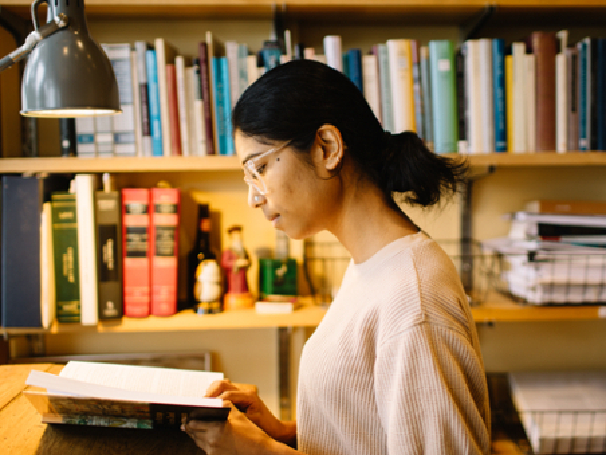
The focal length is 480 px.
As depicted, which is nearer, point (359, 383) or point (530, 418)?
point (359, 383)

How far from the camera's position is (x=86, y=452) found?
732 mm

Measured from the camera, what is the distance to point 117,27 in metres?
1.48

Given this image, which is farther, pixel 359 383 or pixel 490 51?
pixel 490 51

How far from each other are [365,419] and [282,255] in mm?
816

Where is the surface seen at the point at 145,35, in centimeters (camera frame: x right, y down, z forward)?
(-48, -59, 149)

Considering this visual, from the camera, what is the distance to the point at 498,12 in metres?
1.31

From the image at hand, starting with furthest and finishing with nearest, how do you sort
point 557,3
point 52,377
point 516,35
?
point 516,35, point 557,3, point 52,377

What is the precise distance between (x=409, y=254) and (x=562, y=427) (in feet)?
3.18

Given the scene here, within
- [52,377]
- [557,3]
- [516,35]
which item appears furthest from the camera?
[516,35]

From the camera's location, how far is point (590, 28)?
57.1 inches

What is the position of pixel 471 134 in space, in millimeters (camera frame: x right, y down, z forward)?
(451, -248, 1250)

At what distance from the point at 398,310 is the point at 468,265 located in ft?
3.11

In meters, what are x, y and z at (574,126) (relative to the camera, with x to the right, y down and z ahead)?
(0.73, -0.27, 1.23)

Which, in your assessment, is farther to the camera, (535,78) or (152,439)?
(535,78)

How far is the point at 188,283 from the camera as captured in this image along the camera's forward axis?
4.84ft

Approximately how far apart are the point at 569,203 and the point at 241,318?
3.20 ft

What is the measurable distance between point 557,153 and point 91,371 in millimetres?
1193

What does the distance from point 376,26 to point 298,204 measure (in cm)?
93

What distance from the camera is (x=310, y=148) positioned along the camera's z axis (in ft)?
2.45

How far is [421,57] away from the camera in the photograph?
4.10 feet

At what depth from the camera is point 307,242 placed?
5.02 ft

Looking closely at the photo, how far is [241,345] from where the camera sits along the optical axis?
1599 mm
